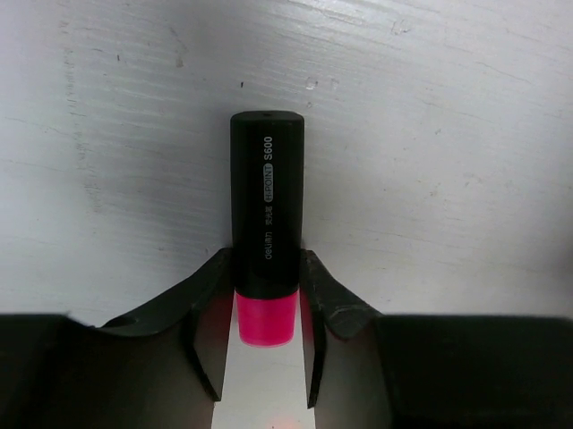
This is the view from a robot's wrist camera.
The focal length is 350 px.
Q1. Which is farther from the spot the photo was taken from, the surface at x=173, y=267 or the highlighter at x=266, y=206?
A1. The surface at x=173, y=267 sits farther back.

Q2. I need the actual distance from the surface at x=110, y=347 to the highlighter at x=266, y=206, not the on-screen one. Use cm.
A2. The distance is about 8.2 cm.

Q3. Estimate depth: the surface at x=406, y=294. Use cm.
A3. About 17.8 cm.

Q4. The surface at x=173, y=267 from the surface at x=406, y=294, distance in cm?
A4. Approximately 11.4 cm.

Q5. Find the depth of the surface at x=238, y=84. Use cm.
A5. Its depth is about 11.2 cm.

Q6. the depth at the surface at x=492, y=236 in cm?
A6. Looks like 16.3 cm.

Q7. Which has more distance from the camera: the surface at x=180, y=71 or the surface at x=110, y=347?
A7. My answer is the surface at x=180, y=71.

